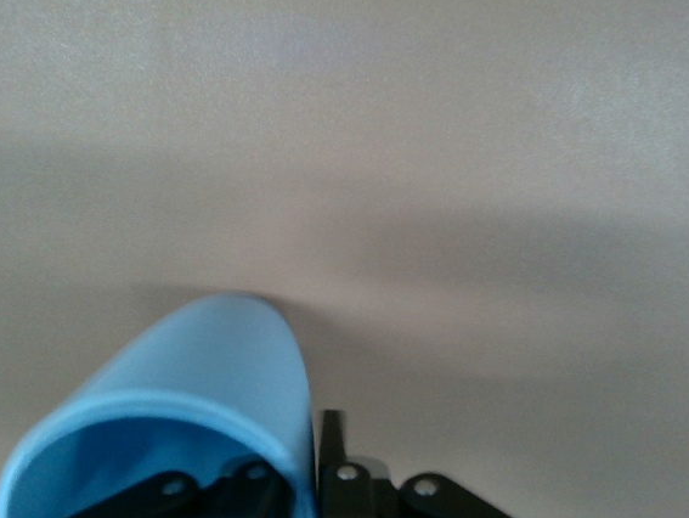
Question: How much distance lies between the cup at [197, 401] and the spot at pixel [327, 17], point to point in meters? Answer in JSON.
Answer: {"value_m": 0.143}

Question: In this picture, how far from the camera is the cup at [197, 401] in meters? Answer in JSON.
Answer: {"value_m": 0.111}

Question: Depth to the spot at pixel [147, 393], please. Measure in meters. Answer in JSON.
Answer: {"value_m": 0.110}

Question: Does the spot at pixel [58, 176] fall at a range of less than 0.5 metres from the camera? Answer in JSON.
Answer: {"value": true}

